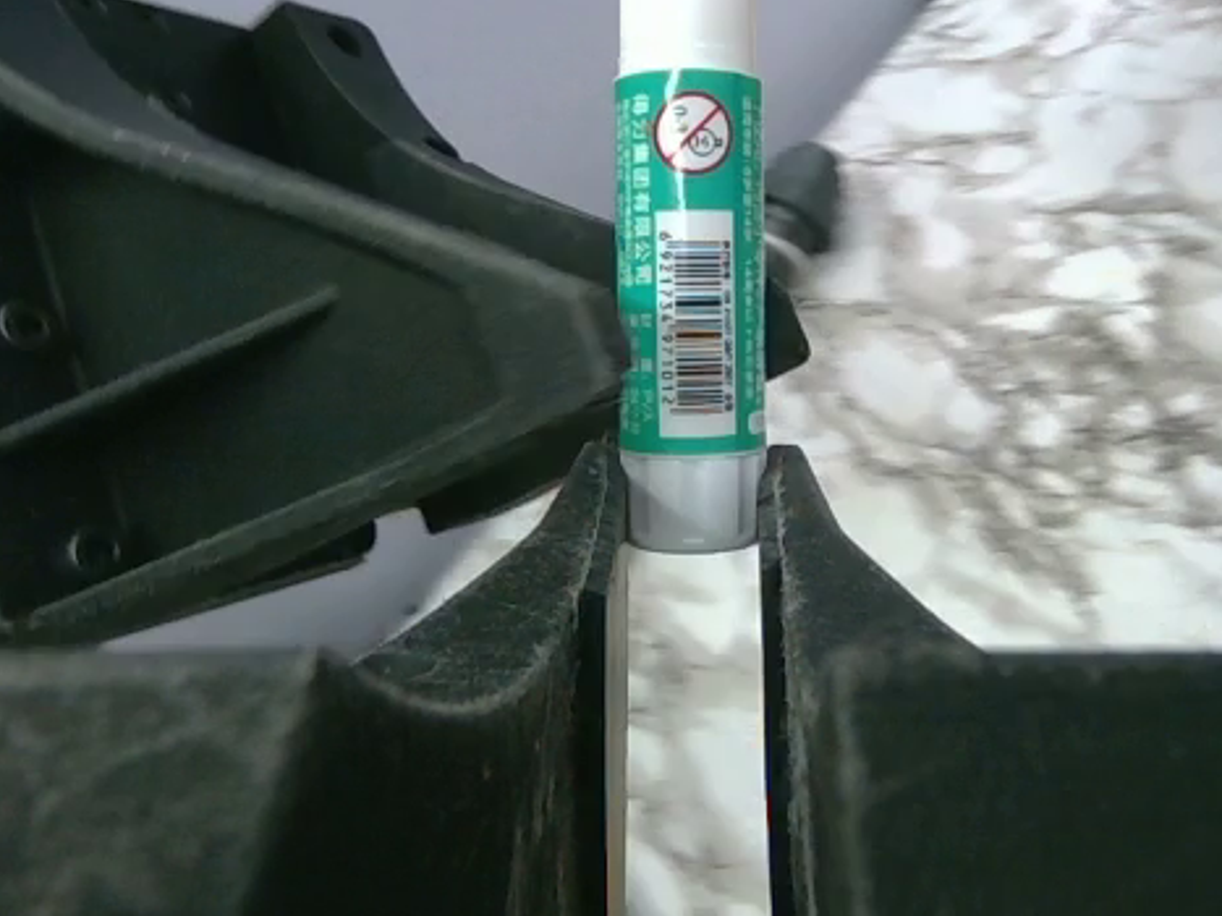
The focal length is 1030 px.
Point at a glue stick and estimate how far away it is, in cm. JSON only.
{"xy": [689, 92], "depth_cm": 12.2}
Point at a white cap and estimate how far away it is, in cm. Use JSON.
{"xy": [684, 9], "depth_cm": 12.2}
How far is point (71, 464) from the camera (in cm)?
12.6
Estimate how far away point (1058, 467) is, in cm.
49.8
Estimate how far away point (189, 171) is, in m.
0.12
